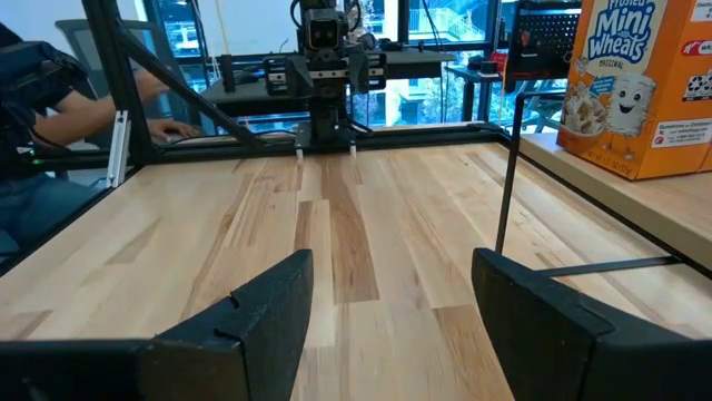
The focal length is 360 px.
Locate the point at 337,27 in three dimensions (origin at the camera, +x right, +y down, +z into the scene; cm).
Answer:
(-3.7, -25.5, 52.8)

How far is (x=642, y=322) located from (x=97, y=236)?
22.35 inches

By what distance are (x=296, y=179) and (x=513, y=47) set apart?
6.986ft

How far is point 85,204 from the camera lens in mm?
557

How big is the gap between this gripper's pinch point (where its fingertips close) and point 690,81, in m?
0.18

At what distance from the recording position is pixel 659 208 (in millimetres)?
175

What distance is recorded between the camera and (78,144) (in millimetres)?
777

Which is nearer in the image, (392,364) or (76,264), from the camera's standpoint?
(392,364)

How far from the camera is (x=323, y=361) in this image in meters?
0.28

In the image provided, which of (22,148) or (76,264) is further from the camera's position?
(22,148)

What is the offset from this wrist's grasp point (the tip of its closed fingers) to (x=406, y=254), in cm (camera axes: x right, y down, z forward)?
(3.8, 4.2, 29.8)

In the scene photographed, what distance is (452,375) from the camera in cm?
26.4

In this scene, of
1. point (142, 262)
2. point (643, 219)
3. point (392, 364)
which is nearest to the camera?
point (643, 219)

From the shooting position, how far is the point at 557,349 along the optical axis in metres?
0.07

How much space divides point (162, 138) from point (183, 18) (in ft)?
10.10

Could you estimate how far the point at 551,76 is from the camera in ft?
7.68

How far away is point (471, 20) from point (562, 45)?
1446 millimetres

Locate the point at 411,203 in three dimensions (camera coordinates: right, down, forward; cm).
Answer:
(6.9, 0.3, 52.4)

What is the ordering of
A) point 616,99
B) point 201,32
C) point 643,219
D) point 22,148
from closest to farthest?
1. point 643,219
2. point 616,99
3. point 22,148
4. point 201,32

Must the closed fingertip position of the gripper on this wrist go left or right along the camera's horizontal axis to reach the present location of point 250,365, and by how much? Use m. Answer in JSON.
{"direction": "left", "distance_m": 0.030}

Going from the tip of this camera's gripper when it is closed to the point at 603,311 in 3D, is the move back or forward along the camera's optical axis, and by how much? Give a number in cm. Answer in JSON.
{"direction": "back", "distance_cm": 4.3}

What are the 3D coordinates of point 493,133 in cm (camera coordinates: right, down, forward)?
(28.2, -14.7, 78.0)

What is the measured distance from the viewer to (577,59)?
0.762ft

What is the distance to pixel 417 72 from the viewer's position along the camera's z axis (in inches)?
44.40

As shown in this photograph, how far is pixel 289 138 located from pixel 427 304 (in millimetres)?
543

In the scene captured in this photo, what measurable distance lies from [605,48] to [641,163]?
0.07 metres

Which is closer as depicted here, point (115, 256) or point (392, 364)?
point (392, 364)
